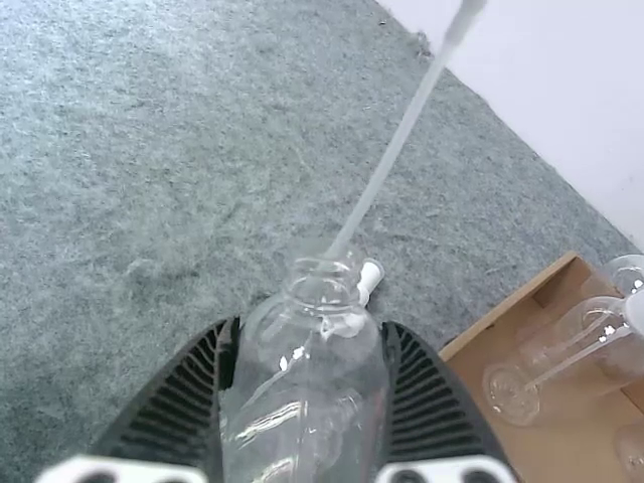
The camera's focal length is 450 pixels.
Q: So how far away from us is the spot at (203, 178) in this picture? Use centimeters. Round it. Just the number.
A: 30
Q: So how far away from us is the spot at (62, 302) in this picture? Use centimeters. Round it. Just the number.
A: 23
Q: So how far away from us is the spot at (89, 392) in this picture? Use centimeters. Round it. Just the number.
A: 21
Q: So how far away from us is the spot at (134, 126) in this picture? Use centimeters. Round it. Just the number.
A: 31
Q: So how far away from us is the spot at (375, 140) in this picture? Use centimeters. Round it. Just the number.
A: 39
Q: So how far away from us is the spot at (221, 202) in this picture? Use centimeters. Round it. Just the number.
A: 30
